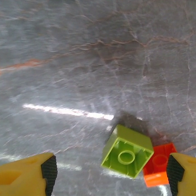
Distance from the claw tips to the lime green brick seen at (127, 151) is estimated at 4 cm.
